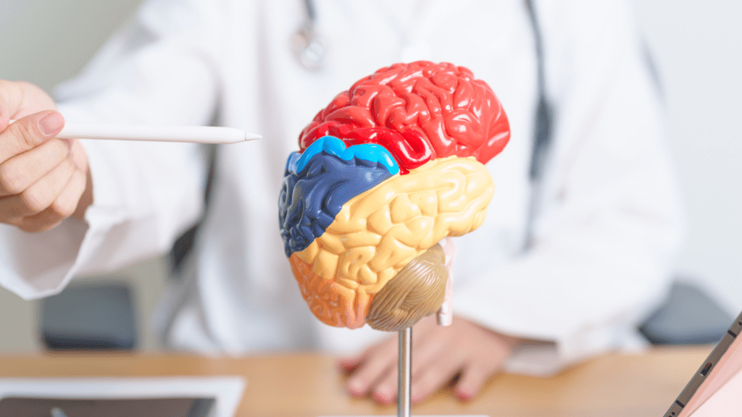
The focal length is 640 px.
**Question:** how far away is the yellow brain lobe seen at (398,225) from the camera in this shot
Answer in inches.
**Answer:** 13.5in or so.

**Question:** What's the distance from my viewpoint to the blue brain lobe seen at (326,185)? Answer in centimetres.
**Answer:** Roughly 34.7cm.

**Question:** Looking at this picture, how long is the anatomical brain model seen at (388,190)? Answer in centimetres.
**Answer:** Looks like 15.8cm.

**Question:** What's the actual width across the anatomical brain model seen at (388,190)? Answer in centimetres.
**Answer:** Just about 10.5cm.

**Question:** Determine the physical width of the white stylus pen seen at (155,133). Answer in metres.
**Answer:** 0.007m wide.

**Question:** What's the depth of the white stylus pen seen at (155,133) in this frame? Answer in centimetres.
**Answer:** The camera is 34.5cm from the white stylus pen seen at (155,133).

